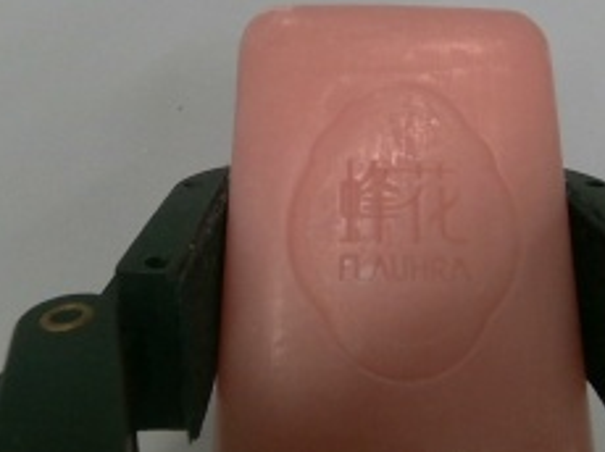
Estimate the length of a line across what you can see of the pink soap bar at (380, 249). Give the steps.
Physical span ≈ 4.9 cm
Edges: (227, 249), (569, 249)
Apparent span = 569 − 227 = 342 px
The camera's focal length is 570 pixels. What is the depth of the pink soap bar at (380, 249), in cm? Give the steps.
Distance from the camera = focal length × physical span ÷ apparent span = 570 × 4.9 ÷ 342 = 8.2 cm
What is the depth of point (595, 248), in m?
0.079
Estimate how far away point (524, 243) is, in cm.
8.0
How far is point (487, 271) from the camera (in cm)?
7.8
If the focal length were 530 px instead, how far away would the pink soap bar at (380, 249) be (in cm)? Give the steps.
Distance from the camera = focal length × physical span ÷ apparent span = 530 × 4.9 ÷ 342 = 7.6 cm
